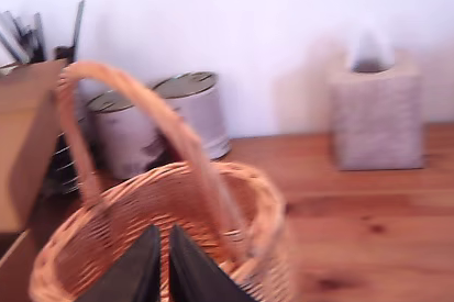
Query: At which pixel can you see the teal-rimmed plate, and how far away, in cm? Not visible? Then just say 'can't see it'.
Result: can't see it
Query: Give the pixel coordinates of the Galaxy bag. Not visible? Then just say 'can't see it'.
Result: can't see it
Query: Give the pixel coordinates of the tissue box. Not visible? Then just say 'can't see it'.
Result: (375, 111)
